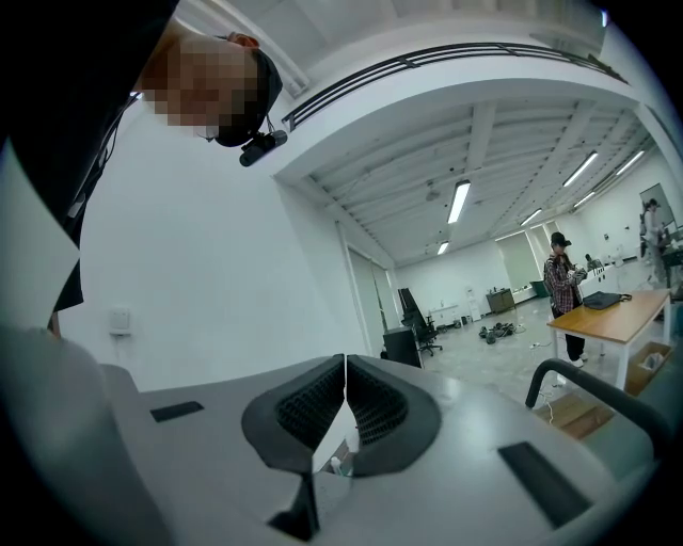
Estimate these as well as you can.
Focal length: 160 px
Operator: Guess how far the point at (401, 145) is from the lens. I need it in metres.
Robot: Its depth is about 1.35 meters.
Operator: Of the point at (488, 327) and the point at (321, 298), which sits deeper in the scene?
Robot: It's the point at (488, 327).
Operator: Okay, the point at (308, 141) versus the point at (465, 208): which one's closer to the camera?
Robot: The point at (308, 141), it seems.
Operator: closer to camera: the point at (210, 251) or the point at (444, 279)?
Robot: It looks like the point at (210, 251) is nearer.
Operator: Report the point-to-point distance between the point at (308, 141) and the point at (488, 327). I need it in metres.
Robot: Around 5.52 meters, point to point.
